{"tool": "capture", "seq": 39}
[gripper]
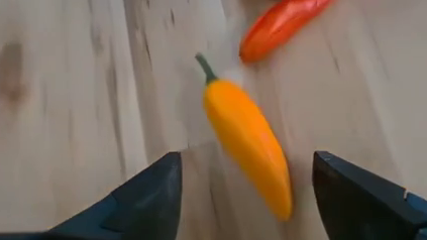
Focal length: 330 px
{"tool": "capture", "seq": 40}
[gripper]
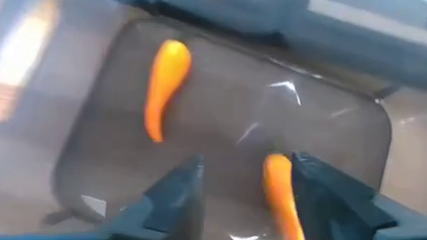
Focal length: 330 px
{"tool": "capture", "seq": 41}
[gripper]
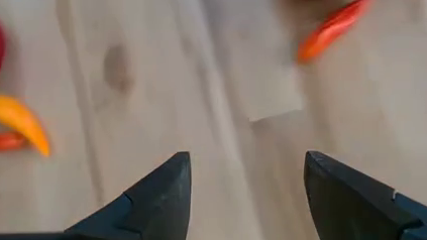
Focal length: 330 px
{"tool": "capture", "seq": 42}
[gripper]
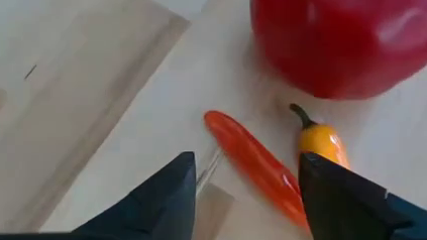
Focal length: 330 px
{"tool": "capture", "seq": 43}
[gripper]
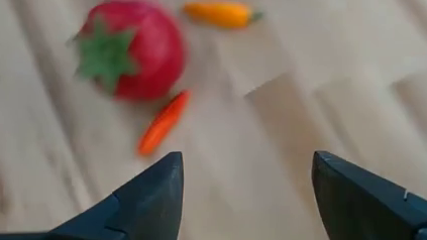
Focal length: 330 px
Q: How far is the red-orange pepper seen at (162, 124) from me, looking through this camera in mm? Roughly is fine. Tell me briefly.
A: Maybe 229mm.
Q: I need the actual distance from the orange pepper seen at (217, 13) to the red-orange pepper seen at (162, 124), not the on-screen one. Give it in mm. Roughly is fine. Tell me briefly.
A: Around 90mm, point to point.
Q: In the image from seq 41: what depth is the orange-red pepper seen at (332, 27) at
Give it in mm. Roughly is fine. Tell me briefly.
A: Around 183mm.
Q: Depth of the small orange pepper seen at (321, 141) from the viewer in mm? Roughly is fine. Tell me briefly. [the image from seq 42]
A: About 121mm.
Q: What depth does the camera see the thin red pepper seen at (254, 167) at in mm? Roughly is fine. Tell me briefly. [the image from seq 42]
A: 121mm from the camera.
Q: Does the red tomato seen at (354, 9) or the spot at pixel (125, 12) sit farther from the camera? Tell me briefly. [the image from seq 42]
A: The spot at pixel (125, 12), I'd say.
